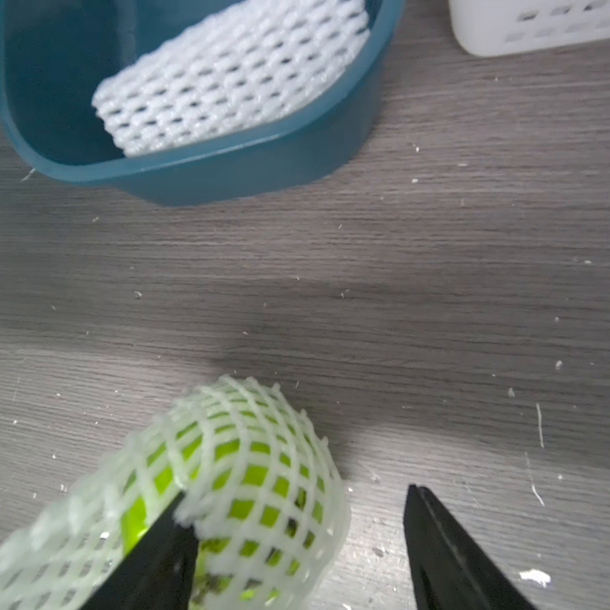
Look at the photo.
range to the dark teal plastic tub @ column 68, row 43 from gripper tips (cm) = 21.5
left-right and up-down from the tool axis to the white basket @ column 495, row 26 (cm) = right: 6.8, then up: 11.8
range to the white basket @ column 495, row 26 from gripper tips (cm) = 16.6
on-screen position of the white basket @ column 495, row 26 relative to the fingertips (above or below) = above
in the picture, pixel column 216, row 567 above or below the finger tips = below
